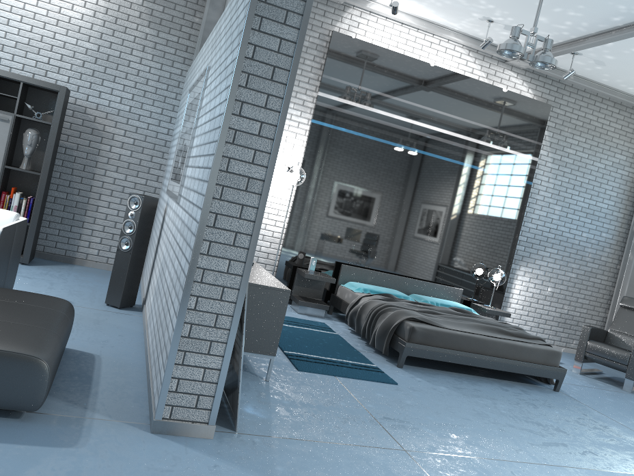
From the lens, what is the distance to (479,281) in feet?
28.2

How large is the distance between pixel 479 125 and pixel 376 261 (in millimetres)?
2371

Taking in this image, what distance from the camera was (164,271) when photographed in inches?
174

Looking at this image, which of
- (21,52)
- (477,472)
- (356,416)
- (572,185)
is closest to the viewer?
(477,472)

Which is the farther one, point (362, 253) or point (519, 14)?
point (362, 253)

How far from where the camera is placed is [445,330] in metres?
5.92

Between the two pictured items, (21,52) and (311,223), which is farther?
(311,223)

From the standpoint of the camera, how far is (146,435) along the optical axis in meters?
3.06

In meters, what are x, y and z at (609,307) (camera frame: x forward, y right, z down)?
(9.51, 4.64, 1.10)

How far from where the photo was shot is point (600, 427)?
529 cm

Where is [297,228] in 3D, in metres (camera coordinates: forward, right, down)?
(7.72, -0.25, -0.12)

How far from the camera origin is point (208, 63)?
4642mm

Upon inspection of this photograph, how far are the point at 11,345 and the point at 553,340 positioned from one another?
8.22 m

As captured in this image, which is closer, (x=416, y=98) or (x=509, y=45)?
(x=509, y=45)

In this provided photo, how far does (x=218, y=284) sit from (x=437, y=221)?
5625 millimetres

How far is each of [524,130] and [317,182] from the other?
315 centimetres

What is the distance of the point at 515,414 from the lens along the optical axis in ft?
16.6

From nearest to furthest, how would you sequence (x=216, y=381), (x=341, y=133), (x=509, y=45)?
1. (x=216, y=381)
2. (x=509, y=45)
3. (x=341, y=133)

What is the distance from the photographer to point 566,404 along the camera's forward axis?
5849 millimetres

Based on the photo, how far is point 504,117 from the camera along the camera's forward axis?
8401 mm

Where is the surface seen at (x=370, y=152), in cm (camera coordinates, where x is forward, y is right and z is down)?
(789, 70, -112)

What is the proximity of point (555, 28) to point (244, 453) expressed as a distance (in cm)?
621

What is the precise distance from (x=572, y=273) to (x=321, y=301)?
4.19 metres
